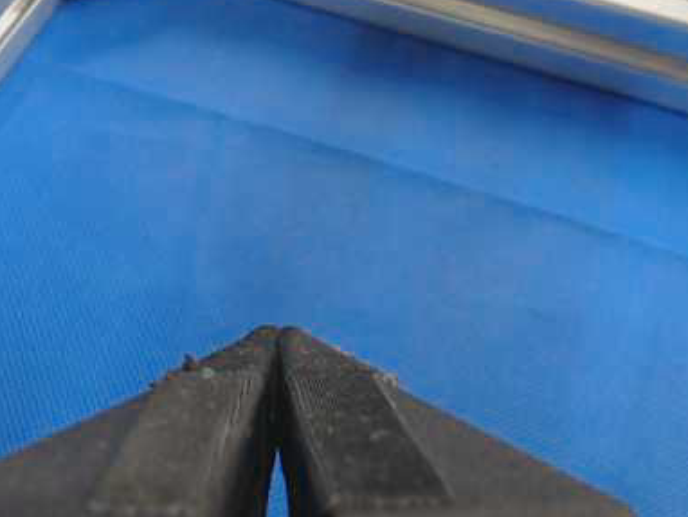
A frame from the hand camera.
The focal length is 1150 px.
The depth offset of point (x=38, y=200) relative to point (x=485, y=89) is -46 millimeters.
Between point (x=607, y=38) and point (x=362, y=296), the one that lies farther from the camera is point (x=607, y=38).
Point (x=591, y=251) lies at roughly 296 millimeters from the camera.
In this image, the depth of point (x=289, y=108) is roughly 321 millimeters.
